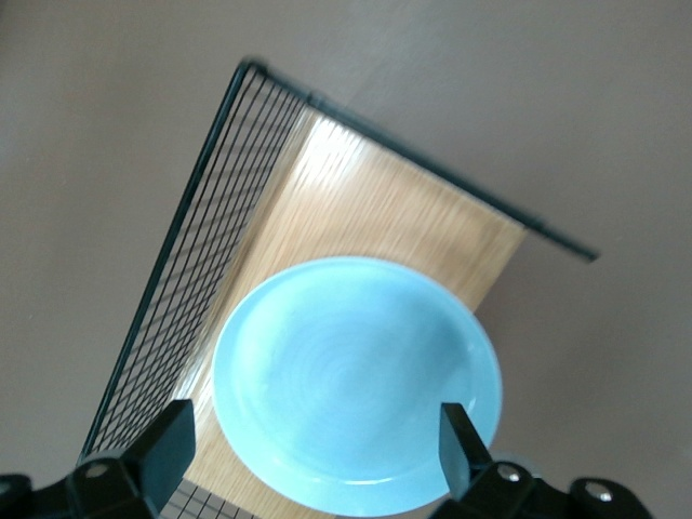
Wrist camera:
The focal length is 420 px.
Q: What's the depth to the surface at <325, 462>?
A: 29.7 cm
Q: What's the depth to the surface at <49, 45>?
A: 41.0 cm
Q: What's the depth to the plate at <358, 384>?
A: 28.6 cm
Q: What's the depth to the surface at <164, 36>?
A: 39.7 cm
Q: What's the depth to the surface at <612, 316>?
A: 41.5 cm
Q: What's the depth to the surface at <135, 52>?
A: 40.3 cm
